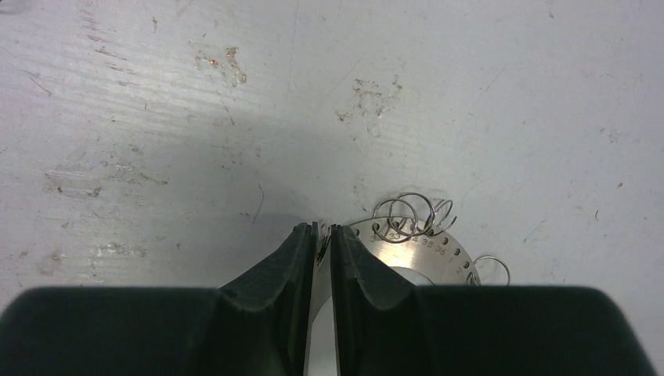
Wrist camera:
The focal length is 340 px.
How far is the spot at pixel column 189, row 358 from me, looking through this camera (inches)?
1.3
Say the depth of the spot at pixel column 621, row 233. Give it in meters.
0.249
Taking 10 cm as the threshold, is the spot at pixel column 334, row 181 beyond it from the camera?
yes
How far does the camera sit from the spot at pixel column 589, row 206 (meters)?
0.233
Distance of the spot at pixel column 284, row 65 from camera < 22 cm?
yes
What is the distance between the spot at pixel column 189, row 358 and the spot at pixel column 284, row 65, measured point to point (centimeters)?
13.8
